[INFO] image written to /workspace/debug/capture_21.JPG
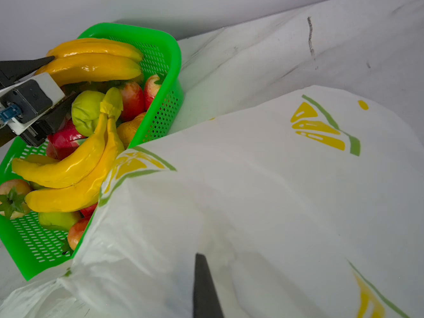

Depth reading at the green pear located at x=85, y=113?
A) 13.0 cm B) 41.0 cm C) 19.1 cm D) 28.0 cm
D
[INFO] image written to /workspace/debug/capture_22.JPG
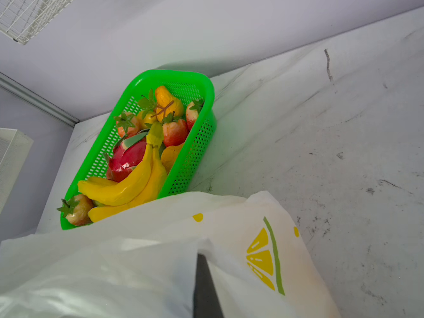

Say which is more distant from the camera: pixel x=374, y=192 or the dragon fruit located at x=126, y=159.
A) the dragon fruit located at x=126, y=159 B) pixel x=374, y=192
A
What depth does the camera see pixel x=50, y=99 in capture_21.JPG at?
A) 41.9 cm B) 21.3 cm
B
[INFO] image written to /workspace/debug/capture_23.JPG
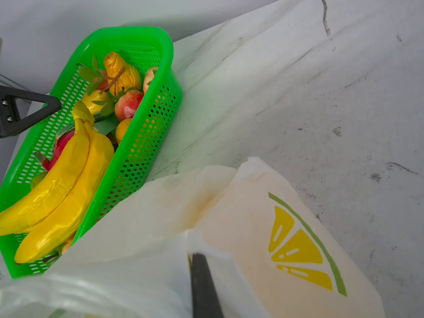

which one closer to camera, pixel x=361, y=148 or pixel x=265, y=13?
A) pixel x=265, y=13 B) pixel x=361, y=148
B
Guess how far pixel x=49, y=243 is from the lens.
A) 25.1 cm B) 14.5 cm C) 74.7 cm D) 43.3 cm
A
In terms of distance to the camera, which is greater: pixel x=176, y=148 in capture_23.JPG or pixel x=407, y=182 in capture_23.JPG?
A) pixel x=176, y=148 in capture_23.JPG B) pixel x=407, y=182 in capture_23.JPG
A
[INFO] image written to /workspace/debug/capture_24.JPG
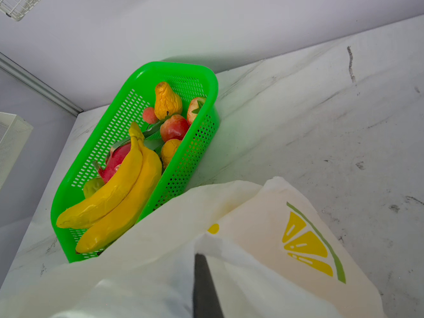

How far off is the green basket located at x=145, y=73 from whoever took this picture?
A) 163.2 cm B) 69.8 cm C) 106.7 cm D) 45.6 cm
D
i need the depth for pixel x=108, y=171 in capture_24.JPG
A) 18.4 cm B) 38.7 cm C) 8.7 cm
B
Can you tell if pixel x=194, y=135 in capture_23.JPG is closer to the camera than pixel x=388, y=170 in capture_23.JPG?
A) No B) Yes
A
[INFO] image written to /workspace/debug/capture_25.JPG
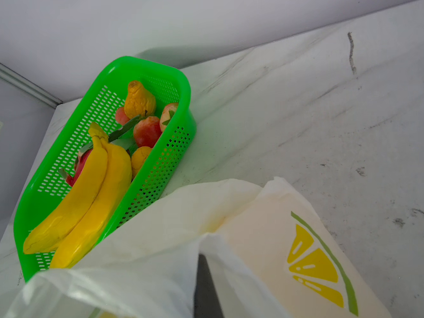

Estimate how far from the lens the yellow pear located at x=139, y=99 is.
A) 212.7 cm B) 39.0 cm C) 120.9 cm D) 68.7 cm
B
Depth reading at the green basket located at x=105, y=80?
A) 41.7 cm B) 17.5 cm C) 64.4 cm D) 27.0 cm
A
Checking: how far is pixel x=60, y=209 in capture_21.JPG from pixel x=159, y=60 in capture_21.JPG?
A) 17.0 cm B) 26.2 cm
B
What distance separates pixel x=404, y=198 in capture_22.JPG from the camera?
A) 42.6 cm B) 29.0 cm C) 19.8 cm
B
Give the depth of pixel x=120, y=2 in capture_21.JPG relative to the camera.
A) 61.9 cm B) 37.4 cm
B
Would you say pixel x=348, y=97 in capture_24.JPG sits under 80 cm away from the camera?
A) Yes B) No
A
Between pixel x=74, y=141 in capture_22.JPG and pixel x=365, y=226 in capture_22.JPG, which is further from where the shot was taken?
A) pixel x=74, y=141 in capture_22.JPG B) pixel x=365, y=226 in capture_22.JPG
A
